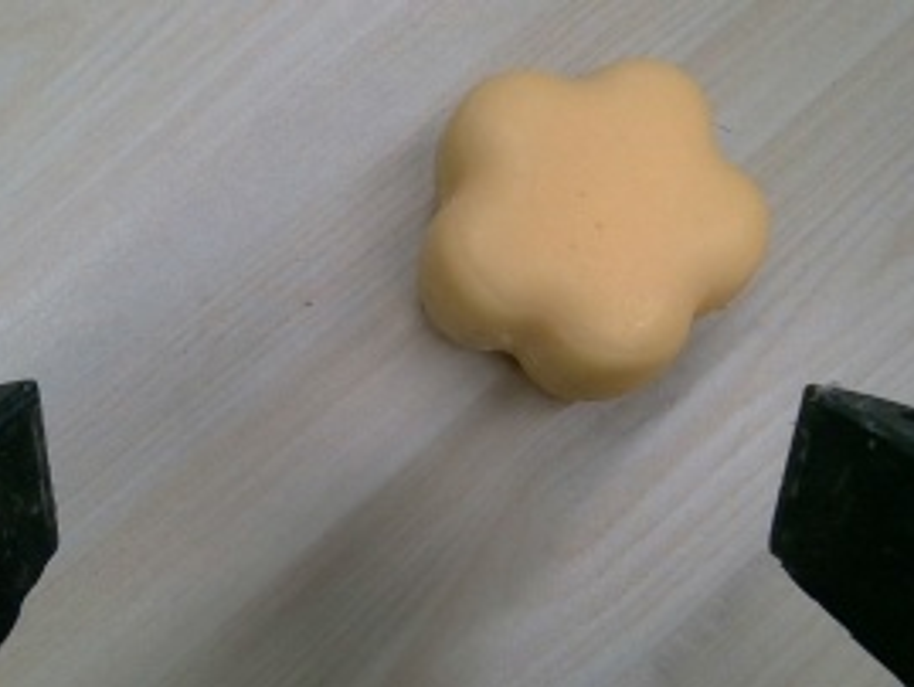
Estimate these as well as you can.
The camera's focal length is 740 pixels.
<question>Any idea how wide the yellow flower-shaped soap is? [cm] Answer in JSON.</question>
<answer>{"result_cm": 6.2}</answer>
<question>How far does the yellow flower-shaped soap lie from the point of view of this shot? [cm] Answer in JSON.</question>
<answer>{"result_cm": 13.1}</answer>
